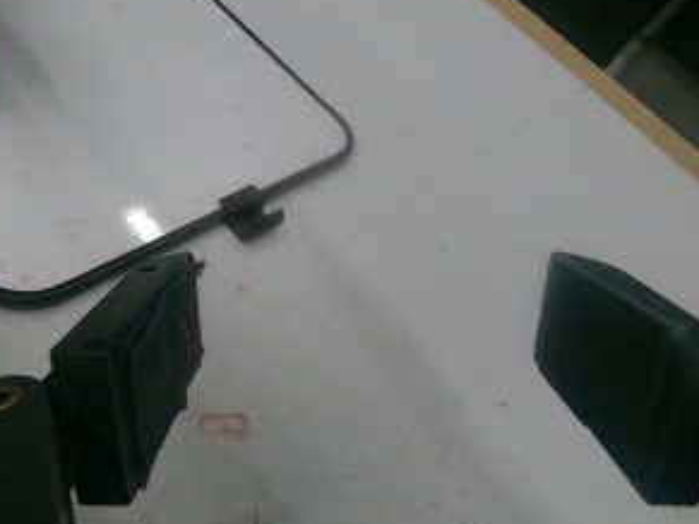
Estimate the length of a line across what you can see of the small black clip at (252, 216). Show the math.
Real size ≈ 1.7 cm
Edge pixels: (240, 190), (260, 231)
Size in the image = sqrt((260 - 240)^2 + (231 - 190)^2) = 46 px
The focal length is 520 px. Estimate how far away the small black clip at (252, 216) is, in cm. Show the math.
Distance from the camera = focal length * real size / size in the image = 520 * 1.7 / 46 = 19.2 cm
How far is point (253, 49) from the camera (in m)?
0.249
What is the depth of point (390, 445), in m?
0.164
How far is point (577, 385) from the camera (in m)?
0.088
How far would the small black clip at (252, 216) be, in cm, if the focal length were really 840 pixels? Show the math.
Distance from the camera = focal length * real size / size in the image = 840 * 1.7 / 46 = 31.0 cm
